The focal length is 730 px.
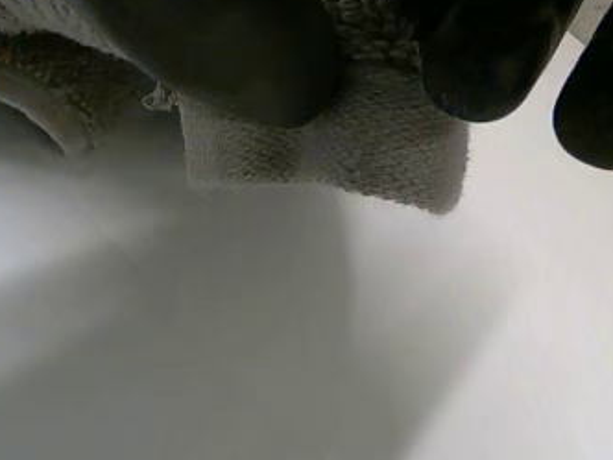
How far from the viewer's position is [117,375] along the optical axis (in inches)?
6.33

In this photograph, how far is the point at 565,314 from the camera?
267 millimetres

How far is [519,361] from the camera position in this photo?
0.233 meters

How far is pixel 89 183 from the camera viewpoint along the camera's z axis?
0.636ft

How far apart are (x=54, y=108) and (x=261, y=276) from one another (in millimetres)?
68

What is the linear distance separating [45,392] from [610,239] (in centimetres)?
27.2

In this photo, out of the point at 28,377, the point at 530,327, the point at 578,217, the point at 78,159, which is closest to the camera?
the point at 28,377

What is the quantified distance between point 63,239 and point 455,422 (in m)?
0.112

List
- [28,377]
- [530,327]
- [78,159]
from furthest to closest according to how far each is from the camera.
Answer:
[530,327]
[78,159]
[28,377]

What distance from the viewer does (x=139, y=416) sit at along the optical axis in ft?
0.514

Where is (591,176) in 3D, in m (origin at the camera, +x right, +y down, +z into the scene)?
(0.156, -0.029, 0.383)

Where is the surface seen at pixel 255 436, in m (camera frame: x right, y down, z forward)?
(-0.011, 0.045, 0.166)

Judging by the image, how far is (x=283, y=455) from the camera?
166 mm

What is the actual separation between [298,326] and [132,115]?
8.2 centimetres

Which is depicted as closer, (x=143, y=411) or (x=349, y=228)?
(x=143, y=411)

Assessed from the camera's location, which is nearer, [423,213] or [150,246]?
[150,246]

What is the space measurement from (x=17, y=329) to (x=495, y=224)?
188 millimetres

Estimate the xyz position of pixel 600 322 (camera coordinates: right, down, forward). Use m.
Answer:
(0.115, 0.036, 0.277)

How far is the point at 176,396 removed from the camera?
0.164m

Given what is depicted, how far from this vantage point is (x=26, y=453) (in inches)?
5.56

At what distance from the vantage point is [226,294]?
191 mm

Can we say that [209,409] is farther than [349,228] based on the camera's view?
No

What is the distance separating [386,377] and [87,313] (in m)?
0.079
